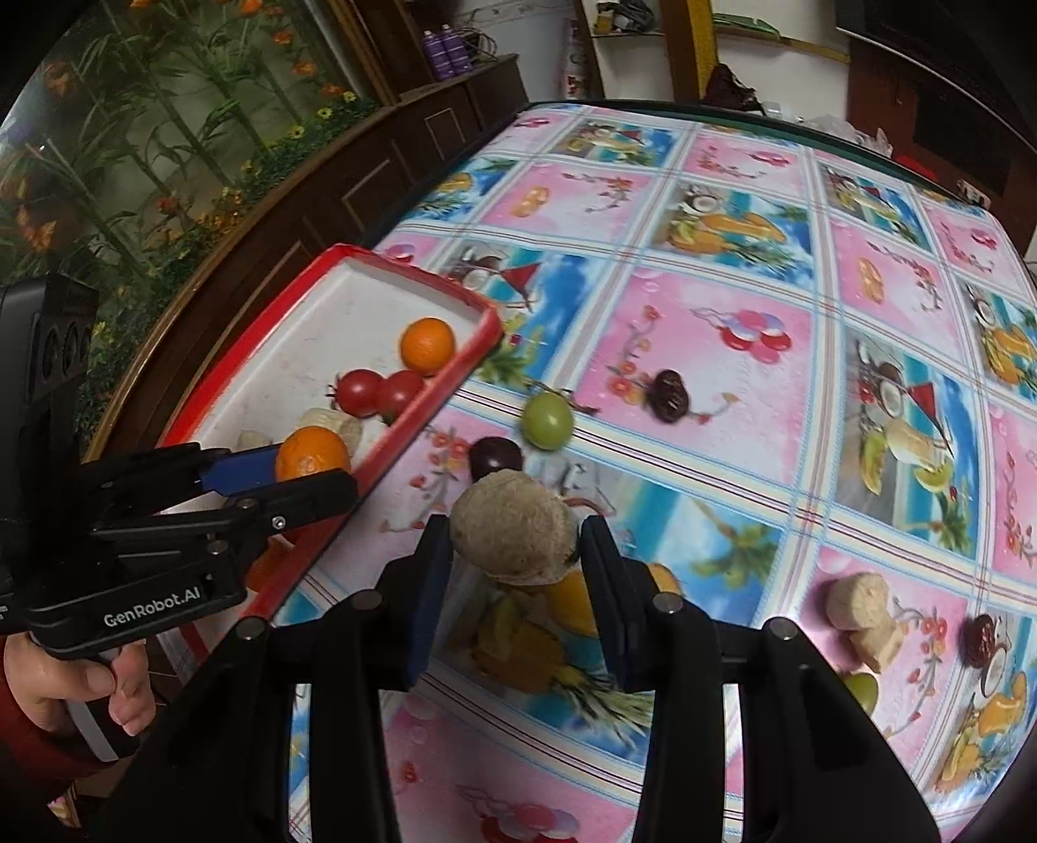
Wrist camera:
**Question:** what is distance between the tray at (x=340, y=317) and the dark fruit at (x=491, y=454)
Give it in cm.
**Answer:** 19.9

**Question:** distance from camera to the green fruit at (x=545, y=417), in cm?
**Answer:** 18.6

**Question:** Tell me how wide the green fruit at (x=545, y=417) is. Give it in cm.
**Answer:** 2.5

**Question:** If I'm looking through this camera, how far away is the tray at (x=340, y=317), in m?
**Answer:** 0.294

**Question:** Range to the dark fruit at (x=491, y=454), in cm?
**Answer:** 18.5

